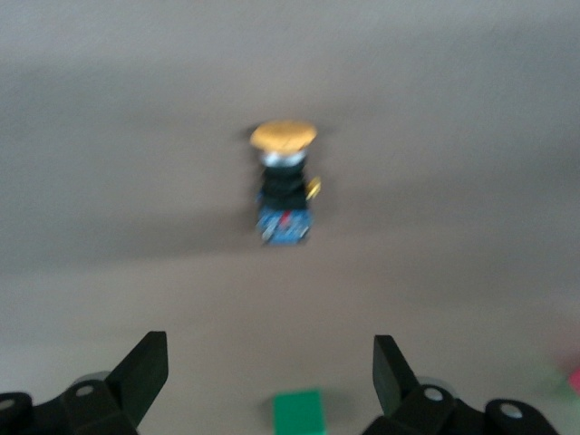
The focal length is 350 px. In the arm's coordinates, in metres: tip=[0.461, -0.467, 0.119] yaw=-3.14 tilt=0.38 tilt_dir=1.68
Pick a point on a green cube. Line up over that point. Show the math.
Green cube: at (299, 416)
Where the gripper would land: (272, 230)
Error right in the image ≈ 0.018 m
Error up in the image ≈ -0.196 m
Image right, in the arm's axes = (cos(yaw), sin(yaw)) = (cos(-3.14), sin(-3.14)) = (-1.000, -0.002)
Image up, in the arm's axes = (-sin(yaw), cos(yaw)) = (0.002, -1.000)
Move = error right × image right + error up × image up = 0.018 × (-1.000, -0.002) + (-0.196) × (0.002, -1.000) = (-0.018, 0.196) m
Target = tip + move = (0.461, -0.467) + (-0.018, 0.196) = (0.443, -0.271) m
Length of the move = √((-0.018)² + 0.196²) = 0.197 m
Lined up to begin with (within 0.02 m)? 0.197 ≥ 0.02, so no
